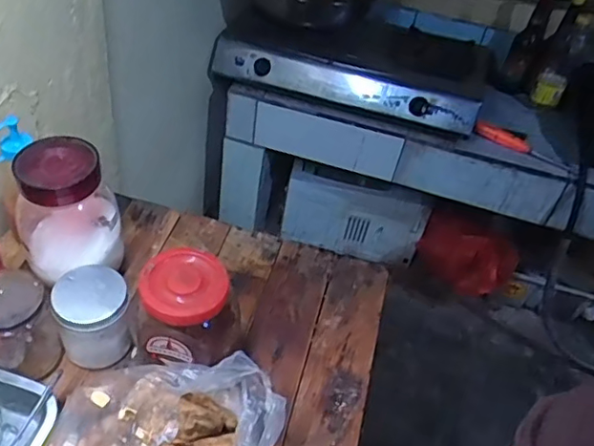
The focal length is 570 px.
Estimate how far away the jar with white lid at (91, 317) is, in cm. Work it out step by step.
Endpoints: (91, 265), (91, 369)
Actual span ≈ 13.2 cm
Span in pixels = 369 − 265 = 104 px
Distance = focal length × actual span / span in pixels = 570 × 13.2 / 104 = 72.3 cm
